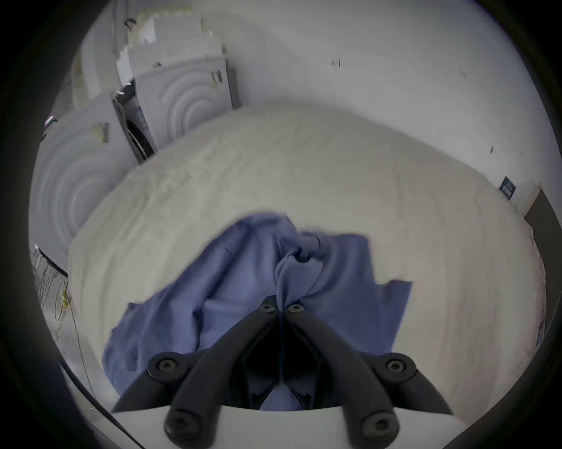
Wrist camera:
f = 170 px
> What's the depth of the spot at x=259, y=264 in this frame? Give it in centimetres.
The depth is 17.2 centimetres.
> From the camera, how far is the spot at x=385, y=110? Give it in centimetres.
58.8 centimetres or so.
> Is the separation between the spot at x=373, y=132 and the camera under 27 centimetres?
No
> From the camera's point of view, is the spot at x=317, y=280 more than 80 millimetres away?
Yes
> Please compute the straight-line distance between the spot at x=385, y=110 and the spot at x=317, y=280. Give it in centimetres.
My estimate is 90.0 centimetres.
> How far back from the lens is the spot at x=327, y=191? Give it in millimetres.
That's 266 millimetres.
